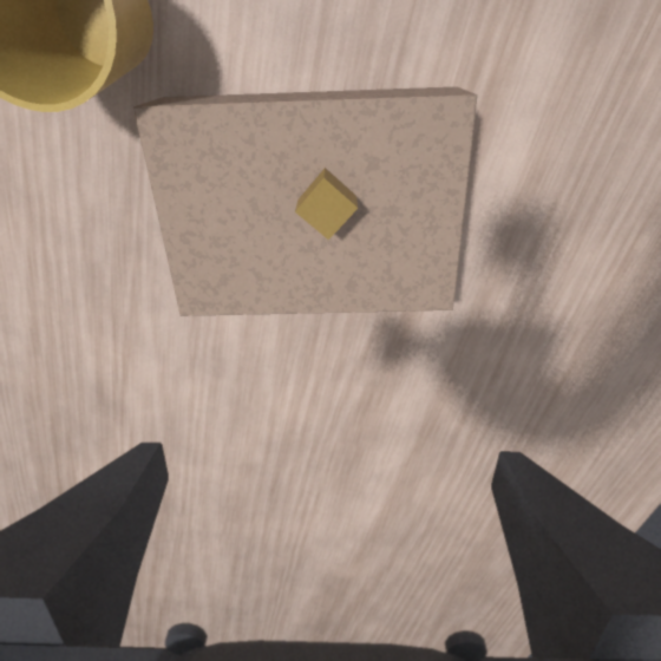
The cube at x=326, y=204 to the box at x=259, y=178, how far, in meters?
0.042 m
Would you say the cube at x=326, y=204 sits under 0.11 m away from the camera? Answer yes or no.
No
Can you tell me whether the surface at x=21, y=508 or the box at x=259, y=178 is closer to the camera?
The box at x=259, y=178
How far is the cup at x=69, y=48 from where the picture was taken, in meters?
0.254 m
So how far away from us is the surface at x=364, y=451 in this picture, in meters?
0.417 m
